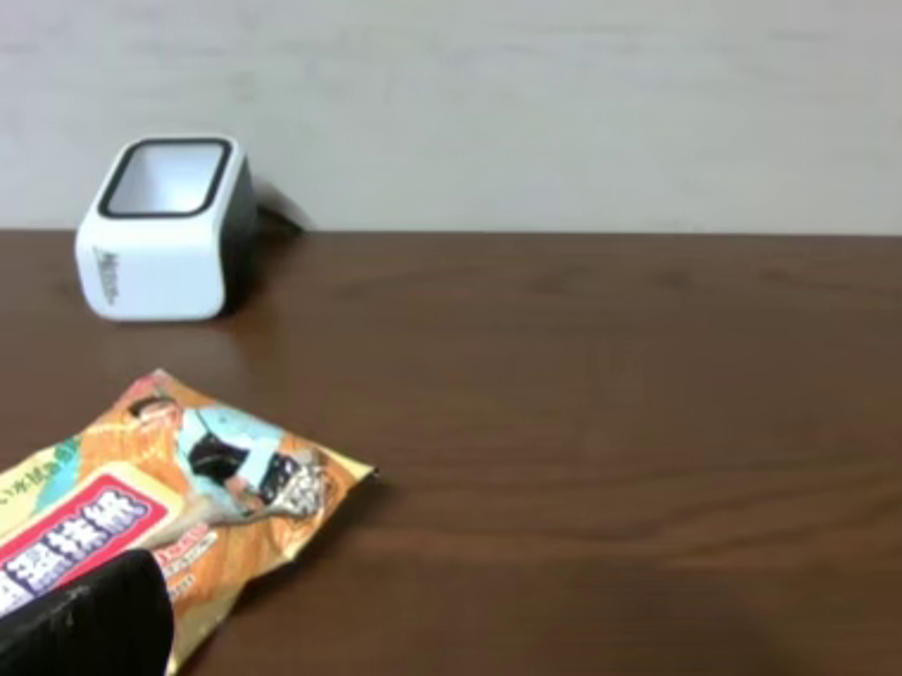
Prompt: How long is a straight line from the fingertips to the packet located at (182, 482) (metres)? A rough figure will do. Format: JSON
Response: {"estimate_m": 0.25}

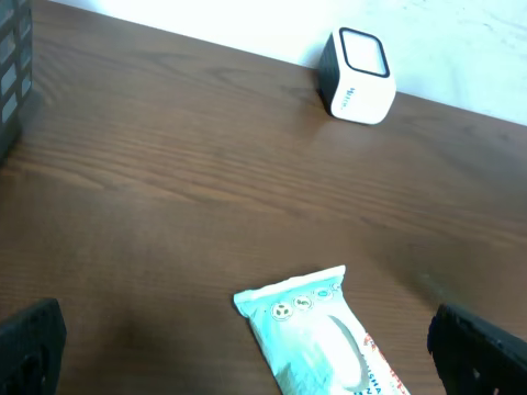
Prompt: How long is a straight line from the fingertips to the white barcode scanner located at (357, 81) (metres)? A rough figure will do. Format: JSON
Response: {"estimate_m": 0.42}

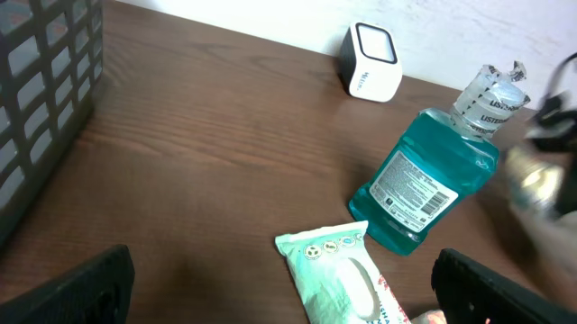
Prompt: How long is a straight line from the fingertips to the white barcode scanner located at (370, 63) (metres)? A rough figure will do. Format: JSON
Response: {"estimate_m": 0.43}

